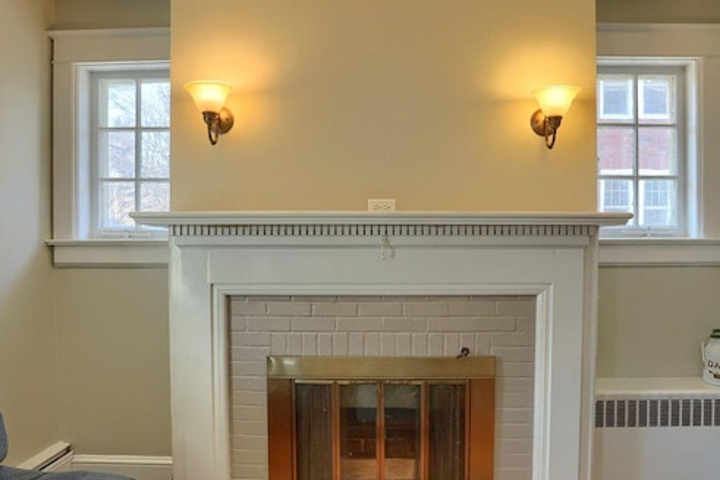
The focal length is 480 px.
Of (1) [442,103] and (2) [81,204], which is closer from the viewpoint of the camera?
(1) [442,103]

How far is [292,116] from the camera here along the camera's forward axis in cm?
199

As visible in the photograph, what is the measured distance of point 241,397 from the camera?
1918 mm

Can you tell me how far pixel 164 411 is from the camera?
229cm

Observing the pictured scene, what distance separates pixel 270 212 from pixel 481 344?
955mm

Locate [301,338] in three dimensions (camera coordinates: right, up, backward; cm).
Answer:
(-23, -39, -189)

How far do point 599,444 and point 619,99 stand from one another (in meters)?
1.60

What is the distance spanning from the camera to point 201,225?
1.84 m

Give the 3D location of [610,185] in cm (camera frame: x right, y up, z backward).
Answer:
(121, 26, -225)

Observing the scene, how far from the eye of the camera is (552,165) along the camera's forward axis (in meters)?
1.89

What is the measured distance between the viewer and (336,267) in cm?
184

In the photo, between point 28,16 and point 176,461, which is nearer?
point 176,461

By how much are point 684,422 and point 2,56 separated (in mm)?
3258

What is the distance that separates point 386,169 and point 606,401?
135cm

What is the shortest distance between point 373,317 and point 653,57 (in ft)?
5.77

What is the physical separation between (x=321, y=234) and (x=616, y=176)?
1457 millimetres

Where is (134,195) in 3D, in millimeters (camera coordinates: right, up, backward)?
(-1090, 208, -2423)

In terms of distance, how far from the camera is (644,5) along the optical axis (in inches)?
86.8

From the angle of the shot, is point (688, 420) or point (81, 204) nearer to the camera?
point (688, 420)

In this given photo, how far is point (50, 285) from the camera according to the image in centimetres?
234

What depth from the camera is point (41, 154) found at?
2308 mm
